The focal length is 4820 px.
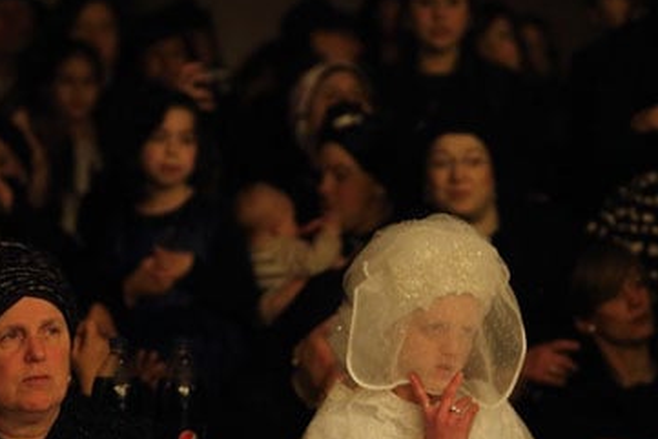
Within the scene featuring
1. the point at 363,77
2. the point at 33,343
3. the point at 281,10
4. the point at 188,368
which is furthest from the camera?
the point at 281,10

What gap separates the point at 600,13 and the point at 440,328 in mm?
6024

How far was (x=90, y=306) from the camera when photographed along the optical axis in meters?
12.8

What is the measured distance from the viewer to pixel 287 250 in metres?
14.2

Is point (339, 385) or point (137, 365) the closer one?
point (339, 385)

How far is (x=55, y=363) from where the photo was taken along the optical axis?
9.53 meters

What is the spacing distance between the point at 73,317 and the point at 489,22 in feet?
24.4

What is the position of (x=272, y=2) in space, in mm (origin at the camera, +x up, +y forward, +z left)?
(954, 21200, 248)

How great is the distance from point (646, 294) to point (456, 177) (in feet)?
2.04

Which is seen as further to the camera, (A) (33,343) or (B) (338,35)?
(B) (338,35)

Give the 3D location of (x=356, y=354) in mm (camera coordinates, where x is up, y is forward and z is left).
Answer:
(-291, 10391, -59)

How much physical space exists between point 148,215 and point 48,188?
142cm

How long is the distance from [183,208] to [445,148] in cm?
92

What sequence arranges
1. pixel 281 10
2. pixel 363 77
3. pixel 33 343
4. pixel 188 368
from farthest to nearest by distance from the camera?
pixel 281 10 > pixel 363 77 > pixel 188 368 > pixel 33 343

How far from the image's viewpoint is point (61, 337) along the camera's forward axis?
379 inches

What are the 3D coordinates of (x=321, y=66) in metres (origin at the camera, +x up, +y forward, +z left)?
(0.48, 14.98, 0.02)

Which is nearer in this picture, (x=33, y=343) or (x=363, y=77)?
(x=33, y=343)

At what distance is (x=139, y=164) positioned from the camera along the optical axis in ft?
45.6

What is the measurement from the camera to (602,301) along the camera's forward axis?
1301 centimetres

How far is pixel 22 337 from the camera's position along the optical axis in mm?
9551

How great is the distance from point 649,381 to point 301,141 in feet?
7.24

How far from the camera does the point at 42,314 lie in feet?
31.5

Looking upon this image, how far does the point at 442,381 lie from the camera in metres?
10.4
